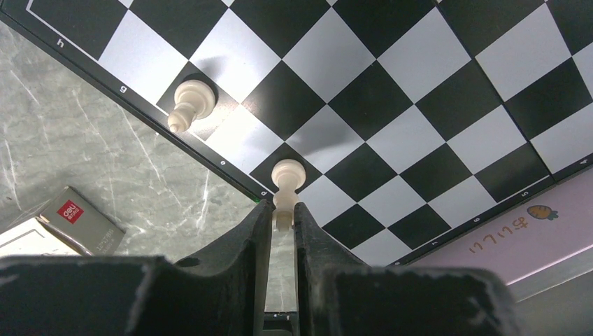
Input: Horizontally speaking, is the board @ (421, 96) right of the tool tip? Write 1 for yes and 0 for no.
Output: 1
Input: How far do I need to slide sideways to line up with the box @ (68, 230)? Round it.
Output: Approximately 14cm left.
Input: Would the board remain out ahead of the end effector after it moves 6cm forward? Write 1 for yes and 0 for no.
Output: 0
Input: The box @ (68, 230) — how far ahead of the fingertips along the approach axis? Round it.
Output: About 1cm.
